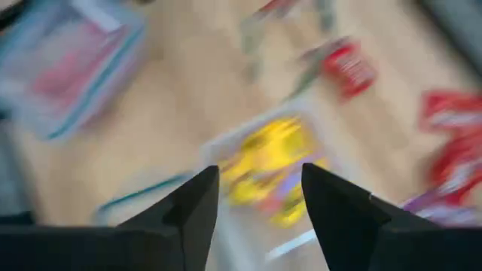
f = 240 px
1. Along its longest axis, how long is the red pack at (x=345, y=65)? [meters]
Roughly 0.093 m
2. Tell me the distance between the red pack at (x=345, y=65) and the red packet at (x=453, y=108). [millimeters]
Roughly 184 mm
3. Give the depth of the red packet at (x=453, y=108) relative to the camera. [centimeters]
Roughly 39.1 cm
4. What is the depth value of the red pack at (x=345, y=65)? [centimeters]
Roughly 41.6 cm
